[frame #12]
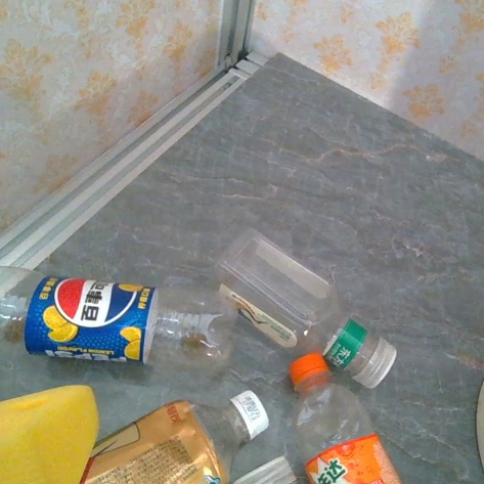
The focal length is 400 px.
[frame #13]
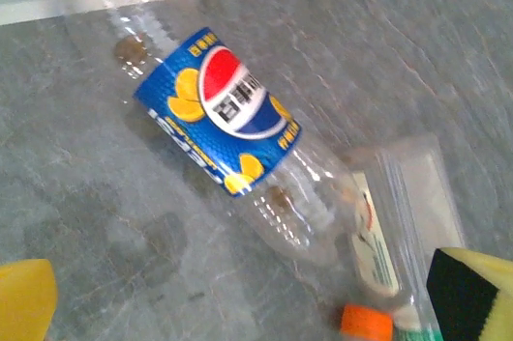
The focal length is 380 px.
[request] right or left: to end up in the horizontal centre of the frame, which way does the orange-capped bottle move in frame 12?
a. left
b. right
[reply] a.
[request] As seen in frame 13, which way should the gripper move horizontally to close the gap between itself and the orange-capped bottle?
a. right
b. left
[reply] a.
